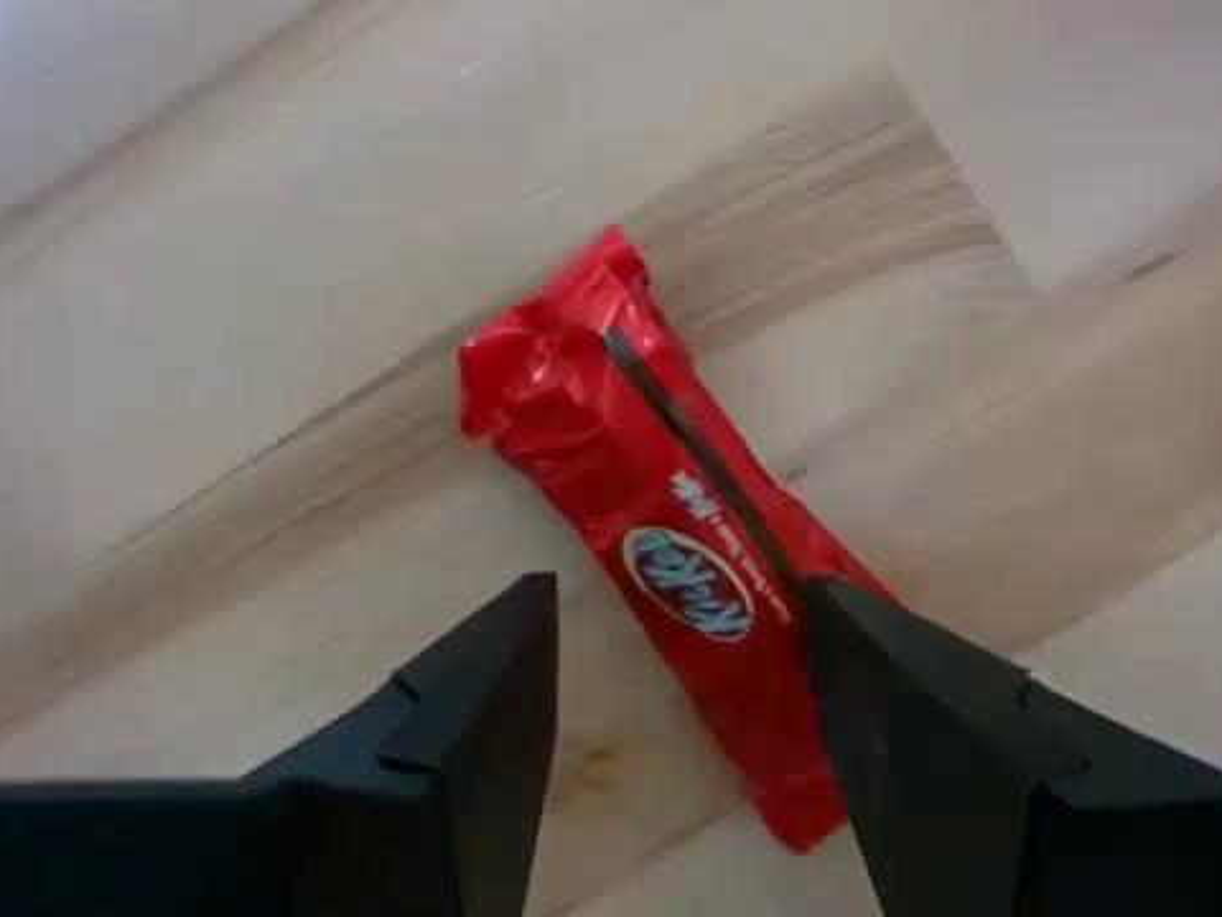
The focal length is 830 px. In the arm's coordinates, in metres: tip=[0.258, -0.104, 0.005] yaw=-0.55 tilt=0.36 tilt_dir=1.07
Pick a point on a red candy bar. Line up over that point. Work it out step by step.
Red candy bar: pixel (665, 520)
Going straight down, the gripper lands at: (684, 604)
Error right in the picture: about -0.003 m
Error up in the picture: about 0.012 m
Picture right, in the arm's axes = (cos(yaw), sin(yaw)) = (cos(-0.55), sin(-0.55)) = (0.853, -0.523)
Picture up, in the arm's axes = (-sin(yaw), cos(yaw)) = (0.523, 0.853)
Move = error right * picture right + error up * picture up = -0.003 * (0.853, -0.523) + 0.012 * (0.523, 0.853) = (0.004, 0.012) m
Target = tip + move = (0.258, -0.104) + (0.004, 0.012) = (0.262, -0.092) m
Distance to move = sqrt(0.004^2 + 0.012^2) = 0.013 m
Lined up before the move (within 0.02 m)? 0.013 < 0.02, so yes
